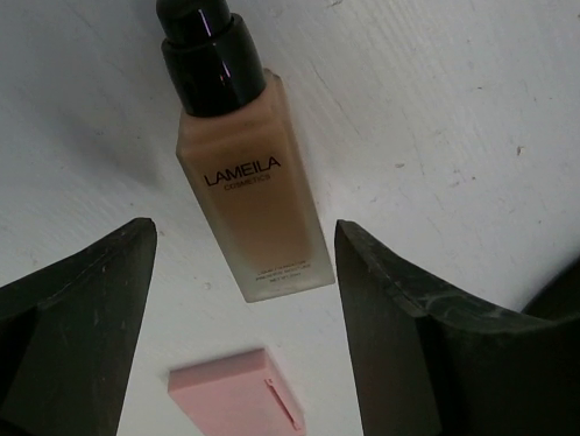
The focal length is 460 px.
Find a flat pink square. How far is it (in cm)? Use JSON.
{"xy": [237, 402], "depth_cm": 23.5}
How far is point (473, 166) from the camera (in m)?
0.166
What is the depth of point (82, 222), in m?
0.171
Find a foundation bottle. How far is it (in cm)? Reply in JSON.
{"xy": [245, 184], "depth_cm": 12.5}
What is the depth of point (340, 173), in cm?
16.5
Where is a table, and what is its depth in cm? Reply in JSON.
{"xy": [479, 33], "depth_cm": 13.7}
